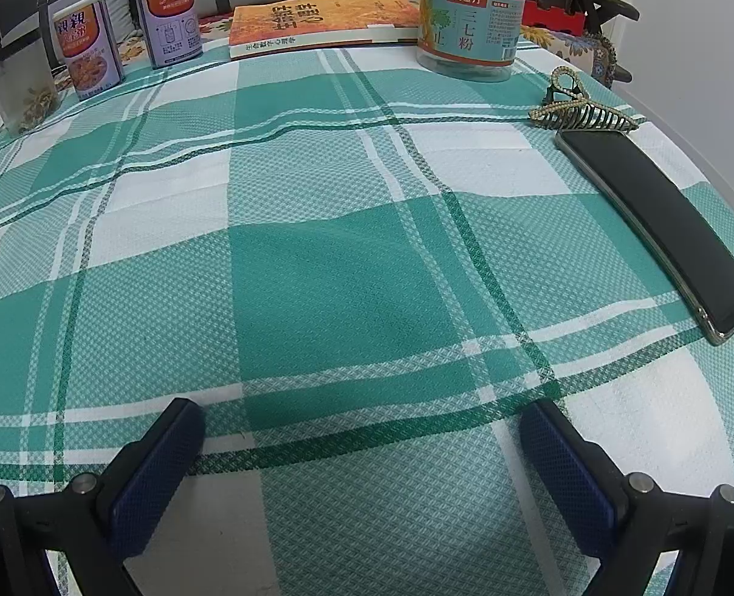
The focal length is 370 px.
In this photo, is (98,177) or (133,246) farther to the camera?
(98,177)

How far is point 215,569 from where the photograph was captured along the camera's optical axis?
8.0 cm

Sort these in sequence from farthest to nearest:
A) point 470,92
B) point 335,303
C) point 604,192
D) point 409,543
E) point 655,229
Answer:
point 470,92, point 604,192, point 655,229, point 335,303, point 409,543

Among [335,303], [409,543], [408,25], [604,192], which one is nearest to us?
[409,543]

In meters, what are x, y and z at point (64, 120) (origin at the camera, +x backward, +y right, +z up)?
(-0.259, -0.312, 0.183)

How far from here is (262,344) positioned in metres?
0.123

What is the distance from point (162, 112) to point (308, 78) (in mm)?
120

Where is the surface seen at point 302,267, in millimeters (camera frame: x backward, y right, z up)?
(-142, -25, 12)

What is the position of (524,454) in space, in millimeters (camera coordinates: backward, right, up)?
(-101, 49, -48)

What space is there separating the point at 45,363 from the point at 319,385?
12.2 centimetres

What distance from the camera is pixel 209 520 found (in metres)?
0.089

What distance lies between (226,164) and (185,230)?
0.052 m

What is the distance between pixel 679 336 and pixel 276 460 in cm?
17.1

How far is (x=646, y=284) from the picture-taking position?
14.0 cm

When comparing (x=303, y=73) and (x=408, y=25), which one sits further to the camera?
(x=408, y=25)

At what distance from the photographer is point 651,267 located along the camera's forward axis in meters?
0.147

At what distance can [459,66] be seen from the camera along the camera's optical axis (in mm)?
259

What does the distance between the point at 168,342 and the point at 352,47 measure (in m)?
0.325

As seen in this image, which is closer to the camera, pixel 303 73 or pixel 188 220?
pixel 188 220

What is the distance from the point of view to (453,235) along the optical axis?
153 millimetres

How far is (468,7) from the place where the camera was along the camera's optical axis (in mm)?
215

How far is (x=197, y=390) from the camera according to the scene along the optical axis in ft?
0.369

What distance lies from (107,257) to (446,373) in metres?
0.158
